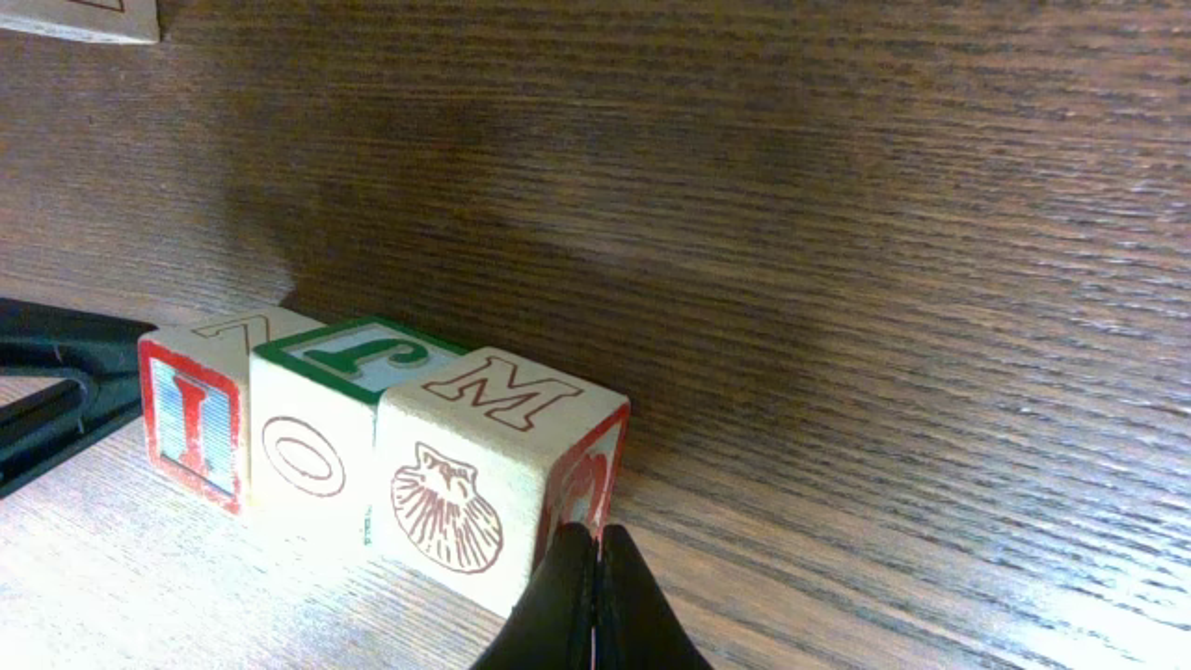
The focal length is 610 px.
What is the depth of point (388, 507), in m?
0.099
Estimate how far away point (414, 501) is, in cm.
9.6
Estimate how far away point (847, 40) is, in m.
0.082
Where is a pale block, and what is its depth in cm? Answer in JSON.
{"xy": [192, 354], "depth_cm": 11.0}
